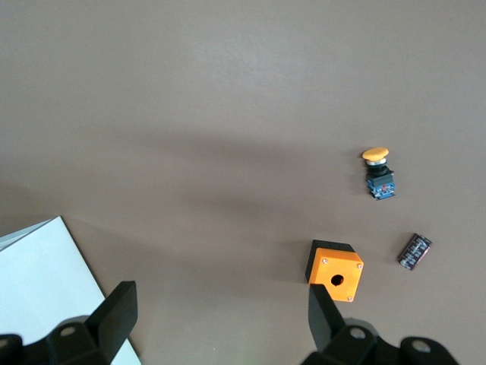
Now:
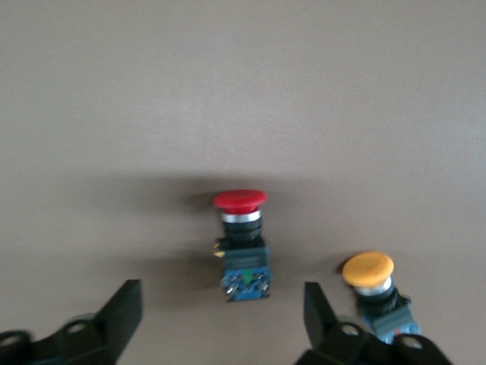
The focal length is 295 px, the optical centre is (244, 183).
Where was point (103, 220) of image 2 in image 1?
[247, 112]
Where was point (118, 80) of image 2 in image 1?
[264, 40]
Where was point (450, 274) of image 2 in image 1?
[419, 165]
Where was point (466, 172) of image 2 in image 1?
[439, 110]
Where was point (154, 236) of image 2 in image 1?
[270, 123]
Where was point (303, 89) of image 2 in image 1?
[357, 54]
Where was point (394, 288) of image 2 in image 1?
[386, 165]
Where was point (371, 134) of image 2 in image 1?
[390, 83]
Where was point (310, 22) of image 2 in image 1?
[368, 17]
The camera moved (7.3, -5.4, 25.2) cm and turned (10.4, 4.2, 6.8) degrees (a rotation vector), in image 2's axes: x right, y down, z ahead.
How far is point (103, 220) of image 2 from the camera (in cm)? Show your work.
In image 1: (247, 112)
Lens distortion: small
With the camera's turn undone = (247, 112) rotated by (-10.4, -4.2, -6.8) degrees = (220, 168)
Disparity in x = 220 - 103 = 117 px
Pixels from centre = 220 - 244 = -24 px
Depth = (focal length × move right - pixels from centre × move ahead) / disparity = (295 × 7.3 - (-24) × 25.2) / 117 = (2153.5 - (-604.8)) / 117 = 2758.3 / 117 = 23.6 cm
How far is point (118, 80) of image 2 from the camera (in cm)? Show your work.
In image 1: (264, 40)
Lens distortion: small
With the camera's turn undone = (264, 40) rotated by (-10.4, -4.2, -6.8) degrees = (229, 101)
Disparity in x = 229 - 118 = 111 px
Pixels from centre = 229 - 244 = -15 px
Depth = (focal length × move right - pixels from centre × move ahead) / disparity = (295 × 7.3 - (-15) × 25.2) / 111 = (2153.5 - (-378)) / 111 = 2531.5 / 111 = 22.8 cm
